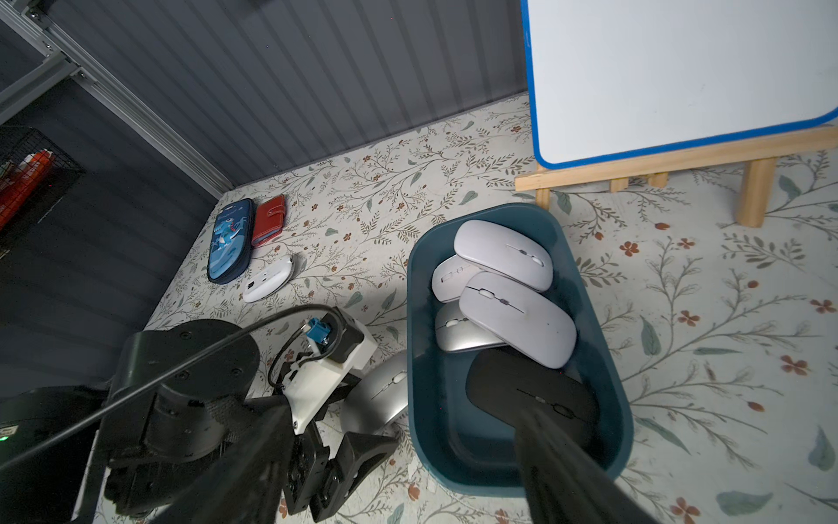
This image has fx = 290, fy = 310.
### would 100 millimeters of forward travel leave the gripper short of the stubby white mouse at (x=455, y=271)
yes

### Robot, is the slim white mouse at (x=499, y=302) under 100 millimeters from your finger tips?
no

### Forward distance along the gripper's pointing direction, fingertips to the silver mouse at (x=376, y=399)? A rough figure will do.
147 millimeters

### What is the distance between the camera and the black mouse at (x=510, y=384)? A rough figure will do.
281 millimeters

### Please report the left/right offset of the silver mouse at (x=376, y=399) from the gripper. A rough figure will do.
left by 32 millimeters

### Left or right of the claw is the black mouse at (x=510, y=384)?
right

### Where does the stubby white mouse at (x=455, y=271) sit laterally compared with the fingertips? A rough figure will do.
right by 57 millimeters

